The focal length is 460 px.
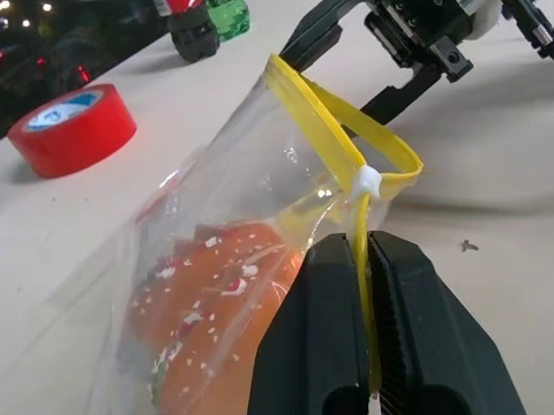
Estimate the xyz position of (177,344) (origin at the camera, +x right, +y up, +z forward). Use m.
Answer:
(-0.037, -0.052, 0.174)

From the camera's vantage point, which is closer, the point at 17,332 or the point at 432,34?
the point at 432,34

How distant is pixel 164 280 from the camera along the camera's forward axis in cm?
19.6

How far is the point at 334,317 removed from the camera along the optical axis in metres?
0.066

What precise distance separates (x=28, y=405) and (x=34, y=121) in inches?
12.56

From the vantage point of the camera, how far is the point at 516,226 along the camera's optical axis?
0.195 meters

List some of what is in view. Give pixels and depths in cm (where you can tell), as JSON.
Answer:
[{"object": "red tape roll", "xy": [72, 130], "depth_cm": 42.6}, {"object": "clear plastic bag", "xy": [233, 220]}]

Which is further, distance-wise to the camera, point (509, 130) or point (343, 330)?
point (509, 130)

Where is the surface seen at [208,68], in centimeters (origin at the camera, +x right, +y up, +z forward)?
(-8.1, 16.5, 54.9)

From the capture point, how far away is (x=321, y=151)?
0.122 m

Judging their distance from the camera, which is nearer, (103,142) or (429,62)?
(429,62)

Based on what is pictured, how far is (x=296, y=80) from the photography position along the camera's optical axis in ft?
0.477

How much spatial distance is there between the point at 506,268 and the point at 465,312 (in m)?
0.131

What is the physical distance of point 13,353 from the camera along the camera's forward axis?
252 mm

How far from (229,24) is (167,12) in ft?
0.312

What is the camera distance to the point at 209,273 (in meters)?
0.185

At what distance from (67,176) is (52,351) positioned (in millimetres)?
234

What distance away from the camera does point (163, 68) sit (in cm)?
61.5
